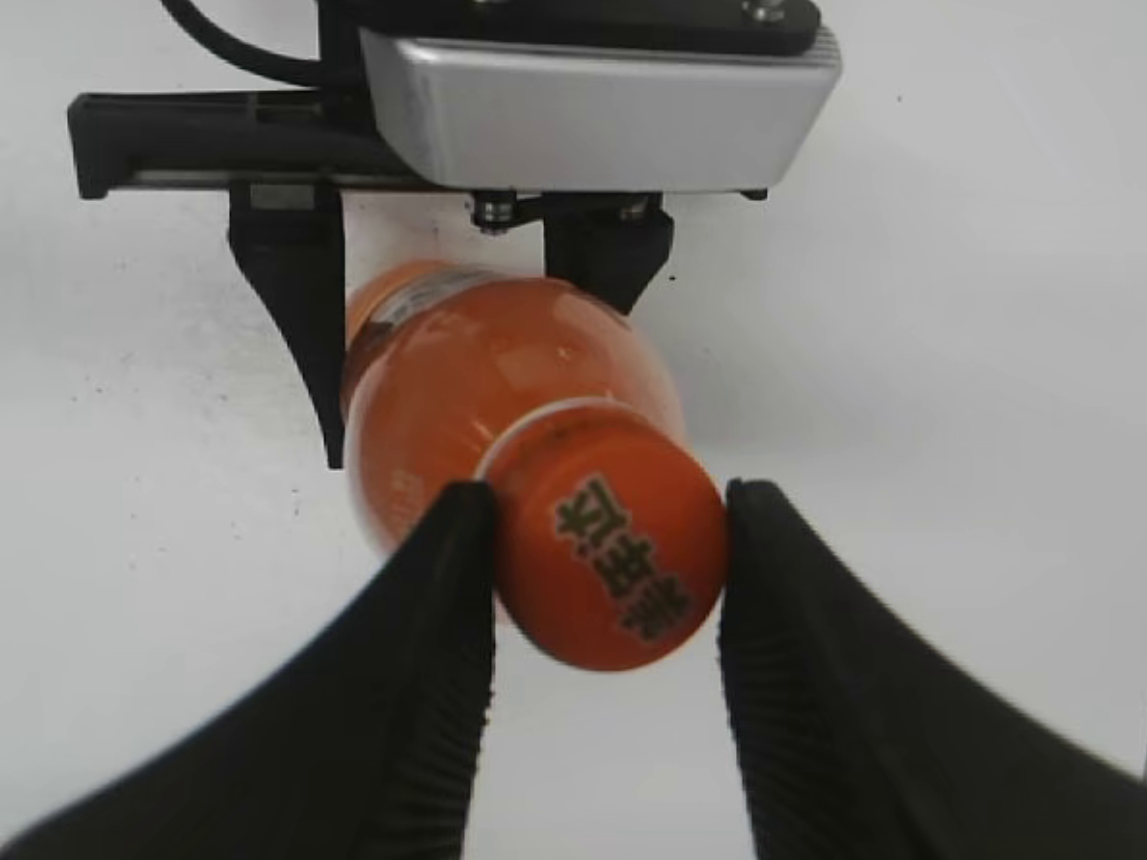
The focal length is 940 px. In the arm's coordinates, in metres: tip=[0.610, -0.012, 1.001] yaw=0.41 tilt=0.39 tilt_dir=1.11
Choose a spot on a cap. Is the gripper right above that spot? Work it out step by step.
Cap: pixel (613, 556)
Where the gripper would land: (612, 560)
Error right in the image ≈ -0.004 m
Error up in the image ≈ 0.006 m
Image right, in the arm's axes = (cos(yaw), sin(yaw)) = (cos(0.41), sin(0.41)) = (0.917, 0.399)
Image up, in the arm's axes = (-sin(yaw), cos(yaw)) = (-0.399, 0.917)
Move = error right × image right + error up × image up = -0.004 × (0.917, 0.399) + 0.006 × (-0.399, 0.917) = (-0.006, 0.004) m
New position = tip + move = (0.610, -0.012) + (-0.006, 0.004) = (0.604, -0.008) m
Distance to move = √((-0.006)² + 0.004²) = 0.007 m
Lined up (within 0.02 m)? 0.007 < 0.02, so yes
